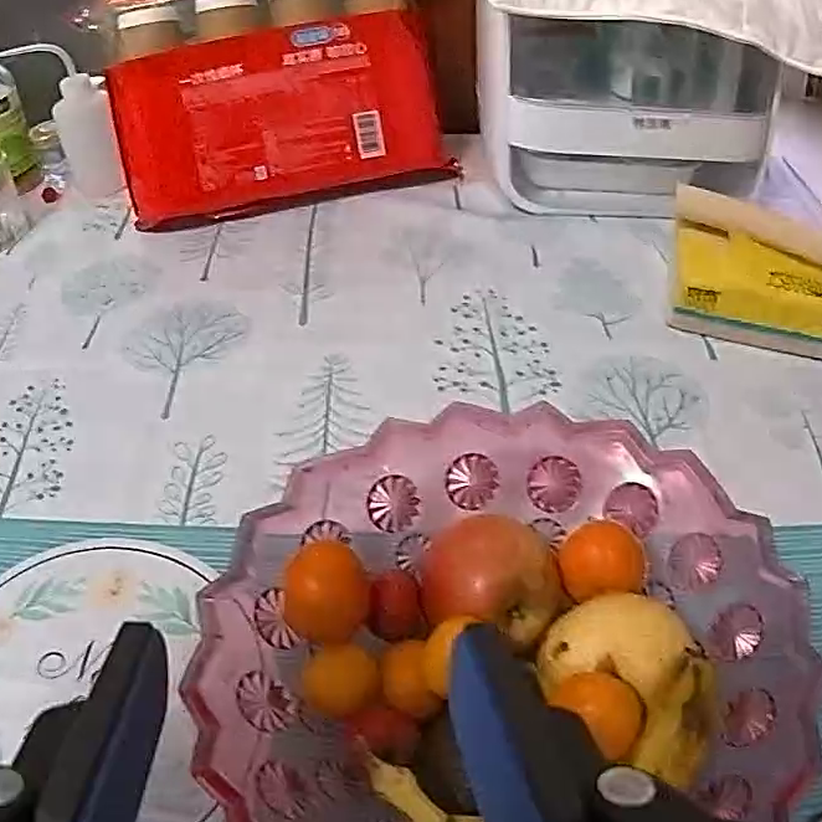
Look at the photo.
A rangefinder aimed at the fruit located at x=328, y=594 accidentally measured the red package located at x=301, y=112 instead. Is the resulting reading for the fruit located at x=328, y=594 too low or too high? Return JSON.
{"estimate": "too high"}
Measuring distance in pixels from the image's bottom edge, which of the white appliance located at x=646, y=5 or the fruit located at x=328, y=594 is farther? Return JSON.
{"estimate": "the white appliance"}
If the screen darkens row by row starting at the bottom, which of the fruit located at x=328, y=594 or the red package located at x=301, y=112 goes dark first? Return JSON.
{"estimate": "the fruit"}
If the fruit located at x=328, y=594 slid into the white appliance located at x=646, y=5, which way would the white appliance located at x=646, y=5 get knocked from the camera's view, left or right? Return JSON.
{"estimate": "right"}
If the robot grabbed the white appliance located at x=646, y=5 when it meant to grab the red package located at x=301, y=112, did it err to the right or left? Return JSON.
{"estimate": "right"}
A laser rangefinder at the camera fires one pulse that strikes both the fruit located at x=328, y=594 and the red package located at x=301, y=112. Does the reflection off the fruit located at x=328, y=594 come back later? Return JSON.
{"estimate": "no"}
